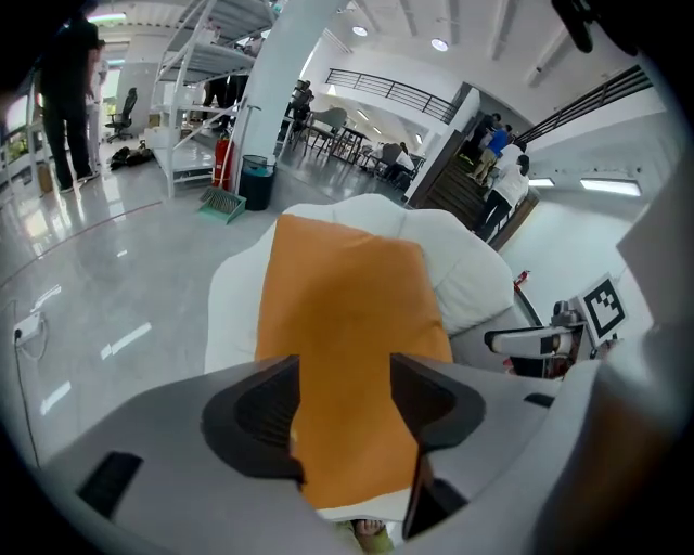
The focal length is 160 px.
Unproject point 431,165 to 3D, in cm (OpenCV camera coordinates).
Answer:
(115.2, -153.1, 182.7)

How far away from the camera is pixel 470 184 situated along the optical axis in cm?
263.9

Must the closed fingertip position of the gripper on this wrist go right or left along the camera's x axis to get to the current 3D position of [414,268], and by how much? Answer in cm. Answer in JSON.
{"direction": "right", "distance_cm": 14.1}

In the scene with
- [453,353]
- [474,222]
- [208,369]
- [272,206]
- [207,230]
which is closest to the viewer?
[208,369]

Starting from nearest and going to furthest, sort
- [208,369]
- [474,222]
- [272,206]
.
[208,369], [272,206], [474,222]

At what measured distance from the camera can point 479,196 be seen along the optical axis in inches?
100.81

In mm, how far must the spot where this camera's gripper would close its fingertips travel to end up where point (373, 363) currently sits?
129

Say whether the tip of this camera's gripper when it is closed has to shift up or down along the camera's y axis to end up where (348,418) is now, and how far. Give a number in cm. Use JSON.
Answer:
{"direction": "down", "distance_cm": 13.1}

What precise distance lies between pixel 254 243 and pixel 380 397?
2.926ft

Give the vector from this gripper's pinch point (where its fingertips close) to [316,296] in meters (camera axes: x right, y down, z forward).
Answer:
(-0.054, -0.025, 0.135)

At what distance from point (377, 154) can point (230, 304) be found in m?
3.540

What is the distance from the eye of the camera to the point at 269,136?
0.861m

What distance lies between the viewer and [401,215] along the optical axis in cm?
48.4

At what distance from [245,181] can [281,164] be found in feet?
1.069

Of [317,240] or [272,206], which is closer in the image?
[317,240]

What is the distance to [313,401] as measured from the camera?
7.01 inches

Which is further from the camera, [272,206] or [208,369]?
[272,206]

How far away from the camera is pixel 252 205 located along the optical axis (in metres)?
0.969

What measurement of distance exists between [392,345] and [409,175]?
4060mm

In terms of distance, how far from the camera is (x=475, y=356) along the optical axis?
1.234 ft

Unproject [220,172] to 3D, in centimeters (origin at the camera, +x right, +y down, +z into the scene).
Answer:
(-82.3, -68.8, 80.8)

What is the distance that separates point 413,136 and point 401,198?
4981 millimetres

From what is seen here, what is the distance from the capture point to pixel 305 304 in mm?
236

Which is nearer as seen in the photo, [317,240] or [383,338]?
[383,338]

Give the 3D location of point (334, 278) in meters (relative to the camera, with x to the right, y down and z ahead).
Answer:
(-0.019, 0.001, 0.268)

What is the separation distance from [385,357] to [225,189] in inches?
53.04

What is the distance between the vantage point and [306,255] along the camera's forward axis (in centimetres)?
28.7
